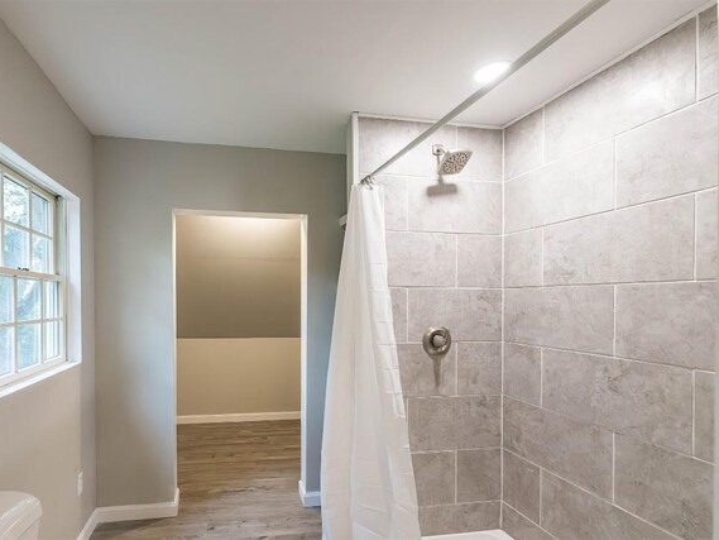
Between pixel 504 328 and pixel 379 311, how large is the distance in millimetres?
823

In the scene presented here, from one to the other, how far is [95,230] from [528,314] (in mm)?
2560

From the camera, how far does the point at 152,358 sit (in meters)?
2.85

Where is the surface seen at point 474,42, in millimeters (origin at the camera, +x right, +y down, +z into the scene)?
(433, -856, 1702)

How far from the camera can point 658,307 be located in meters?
1.56

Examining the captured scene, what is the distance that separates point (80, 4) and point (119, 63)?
40 cm

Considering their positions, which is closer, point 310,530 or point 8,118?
point 8,118

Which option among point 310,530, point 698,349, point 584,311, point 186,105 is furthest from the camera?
point 310,530

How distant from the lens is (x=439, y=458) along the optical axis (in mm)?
2359

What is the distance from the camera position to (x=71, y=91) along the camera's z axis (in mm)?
2125

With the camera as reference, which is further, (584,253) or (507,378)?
(507,378)

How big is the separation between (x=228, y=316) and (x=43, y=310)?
9.27 ft

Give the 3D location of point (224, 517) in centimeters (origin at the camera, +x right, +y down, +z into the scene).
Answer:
(-86, 158, 287)

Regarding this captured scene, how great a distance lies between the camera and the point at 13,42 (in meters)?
1.64

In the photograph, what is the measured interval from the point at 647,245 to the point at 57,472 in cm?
268

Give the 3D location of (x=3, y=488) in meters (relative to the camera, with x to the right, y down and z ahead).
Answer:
(-1.22, 0.75, 1.54)

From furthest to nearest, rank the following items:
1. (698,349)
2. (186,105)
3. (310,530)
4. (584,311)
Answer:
(310,530) > (186,105) > (584,311) > (698,349)

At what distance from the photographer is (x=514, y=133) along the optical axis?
7.94ft

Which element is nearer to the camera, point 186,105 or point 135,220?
point 186,105

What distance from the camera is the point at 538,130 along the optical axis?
222 cm

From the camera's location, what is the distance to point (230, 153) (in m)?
2.97

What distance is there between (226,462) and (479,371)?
2.53 metres

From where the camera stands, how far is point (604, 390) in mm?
1787
